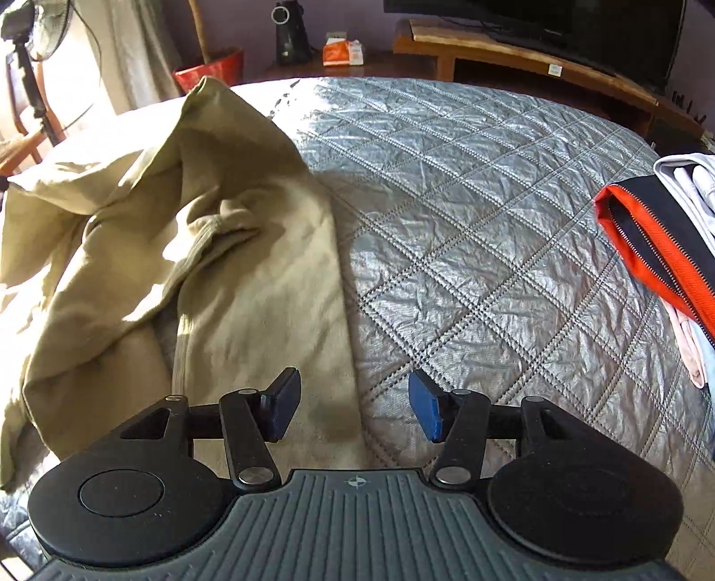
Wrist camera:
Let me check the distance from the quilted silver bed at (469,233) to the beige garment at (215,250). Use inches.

7.3

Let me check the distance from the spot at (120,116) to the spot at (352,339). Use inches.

27.5

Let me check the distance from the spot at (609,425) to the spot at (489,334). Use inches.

3.9

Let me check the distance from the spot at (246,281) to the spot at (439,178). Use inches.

7.4

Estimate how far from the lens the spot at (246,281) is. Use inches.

8.5

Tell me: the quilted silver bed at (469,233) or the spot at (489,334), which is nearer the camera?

spot at (489,334)

